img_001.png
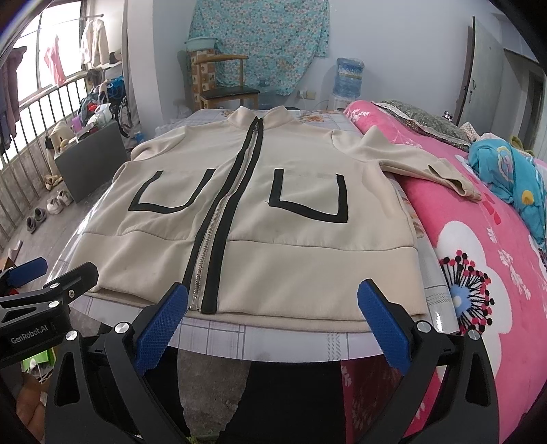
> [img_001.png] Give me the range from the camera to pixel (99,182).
approximately 1139 millimeters
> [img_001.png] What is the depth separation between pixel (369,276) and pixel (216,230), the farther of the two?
approximately 34 millimeters
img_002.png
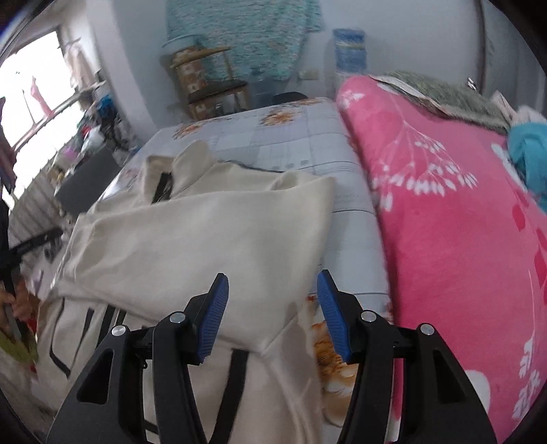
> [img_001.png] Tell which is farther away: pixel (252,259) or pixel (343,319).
pixel (252,259)
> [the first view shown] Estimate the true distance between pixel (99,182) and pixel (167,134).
approximately 1184 millimeters
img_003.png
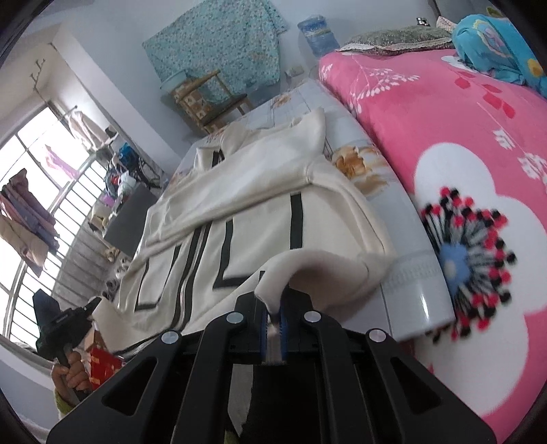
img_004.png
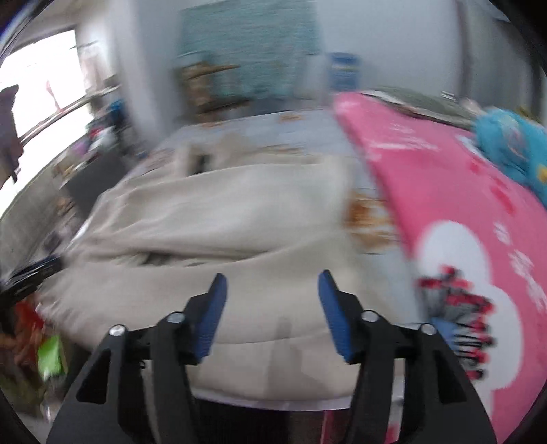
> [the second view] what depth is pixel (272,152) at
approximately 350 millimeters
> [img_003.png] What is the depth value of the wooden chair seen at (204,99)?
approximately 1725 millimeters
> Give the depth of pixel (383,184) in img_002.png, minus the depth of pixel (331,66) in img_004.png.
-1112 millimeters
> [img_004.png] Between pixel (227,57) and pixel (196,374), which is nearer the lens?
pixel (196,374)
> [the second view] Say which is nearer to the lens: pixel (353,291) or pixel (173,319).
pixel (173,319)
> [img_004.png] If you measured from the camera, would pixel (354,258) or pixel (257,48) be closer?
pixel (354,258)
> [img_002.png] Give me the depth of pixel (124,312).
approximately 192 millimeters
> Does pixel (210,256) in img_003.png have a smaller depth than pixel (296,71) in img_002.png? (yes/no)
yes
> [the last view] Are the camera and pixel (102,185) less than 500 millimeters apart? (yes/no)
no
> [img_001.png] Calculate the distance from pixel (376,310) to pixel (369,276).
approximately 138 millimeters
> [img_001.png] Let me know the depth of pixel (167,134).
approximately 477 millimeters
